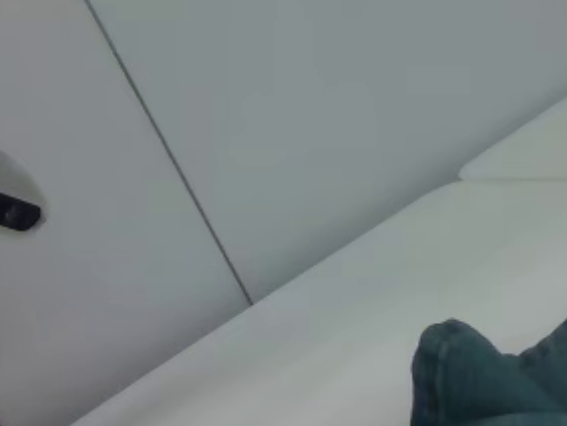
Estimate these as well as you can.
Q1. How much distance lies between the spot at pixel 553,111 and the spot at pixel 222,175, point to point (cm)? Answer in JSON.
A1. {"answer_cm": 30.2}

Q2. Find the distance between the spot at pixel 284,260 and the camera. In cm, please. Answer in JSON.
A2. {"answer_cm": 99.3}

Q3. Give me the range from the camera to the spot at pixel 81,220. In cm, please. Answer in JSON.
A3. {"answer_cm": 92.8}

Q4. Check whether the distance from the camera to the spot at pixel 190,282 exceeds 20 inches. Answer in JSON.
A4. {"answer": true}

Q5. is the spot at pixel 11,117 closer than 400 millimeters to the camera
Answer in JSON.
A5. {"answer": false}

